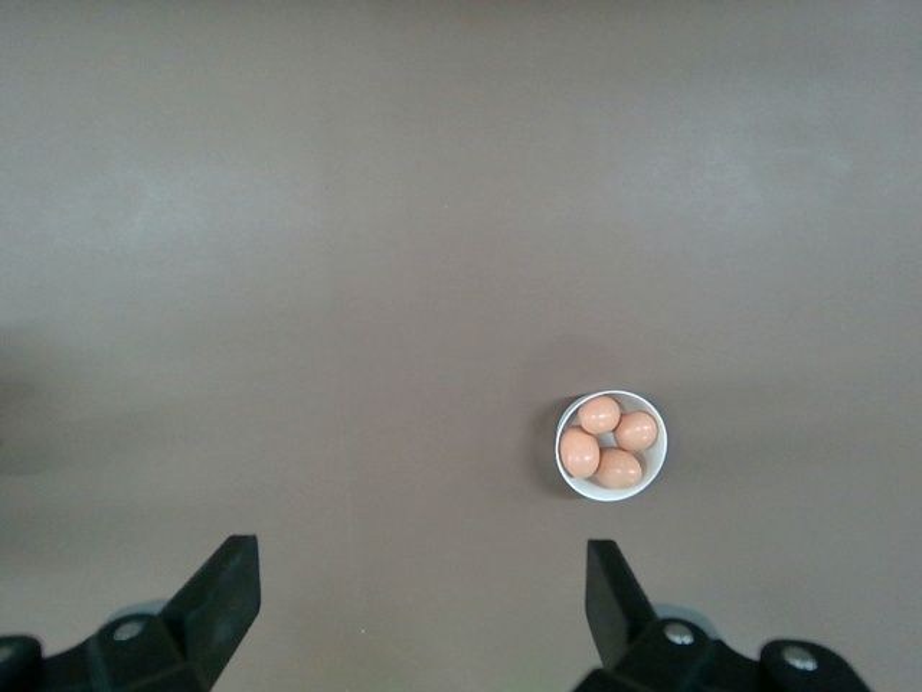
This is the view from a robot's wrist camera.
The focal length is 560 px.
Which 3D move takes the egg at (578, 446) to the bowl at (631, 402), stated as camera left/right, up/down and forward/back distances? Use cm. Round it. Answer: Right by 6 cm, up by 4 cm, forward by 2 cm
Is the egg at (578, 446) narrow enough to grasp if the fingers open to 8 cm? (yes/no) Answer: Yes
